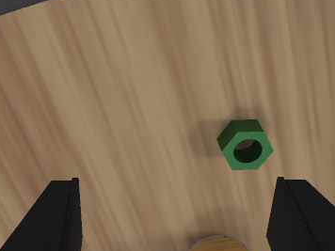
The nut at pixel (249, 153), left or right of the fingertips, and how much?
0.035 m to the right or so.
For this image, determine the depth of the nut at pixel (249, 153).
That's 0.168 m.
